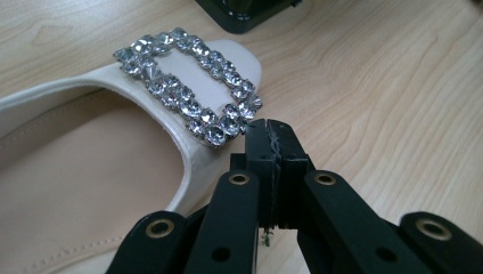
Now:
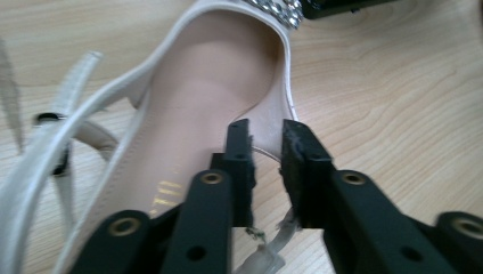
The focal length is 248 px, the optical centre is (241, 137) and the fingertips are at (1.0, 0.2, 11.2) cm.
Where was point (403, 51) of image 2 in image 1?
[370, 34]
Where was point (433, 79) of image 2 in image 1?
[414, 56]
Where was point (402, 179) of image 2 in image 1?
[416, 206]
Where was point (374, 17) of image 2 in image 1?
[322, 3]
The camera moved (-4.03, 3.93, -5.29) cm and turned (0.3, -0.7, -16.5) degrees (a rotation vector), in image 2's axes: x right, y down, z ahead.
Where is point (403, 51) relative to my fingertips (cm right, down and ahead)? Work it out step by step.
In image 1: (370, 34)
Lens distortion: small
Corrected for the turn = (370, 34) rotated by (-0.3, 0.7, 16.5) degrees = (398, 76)
Disparity in y = 76 - 51 = 25 px
Pixels from centre = 76 - 137 = -61 px
Depth = (focal length * move down - pixels from centre * move ahead) / disparity = (248 * 3.93 - (-61) * (-5.29)) / 25 = (974.64 - 322.69) / 25 = 651.95 / 25 = 26.1 cm
Right of the camera ~ 17.3 cm
Down from the camera ~ -9.0 cm
From the fingertips = (right, down, depth) - fingertips = (17.3, -9.0, 26.1) - (1.0, 0.2, 11.2) = (16.3, -9.2, 14.9) cm
Would closing now pinch that exact spot? no
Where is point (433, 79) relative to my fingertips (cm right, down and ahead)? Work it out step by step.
In image 1: (414, 56)
Lens distortion: small
Corrected for the turn = (414, 56) rotated by (-0.3, 0.7, 16.5) degrees = (434, 110)
Disparity in y = 110 - 79 = 31 px
Pixels from centre = 110 - 137 = -27 px
Depth = (focal length * move down - pixels from centre * move ahead) / disparity = (248 * 3.93 - (-27) * (-5.29)) / 31 = (974.64 - 142.83) / 31 = 831.81 / 31 = 26.8 cm
Right of the camera ~ 21.0 cm
Down from the camera ~ -6.3 cm
From the fingertips = (right, down, depth) - fingertips = (21.0, -6.3, 26.8) - (1.0, 0.2, 11.2) = (20.0, -6.5, 15.6) cm
Would closing now pinch that exact spot? no
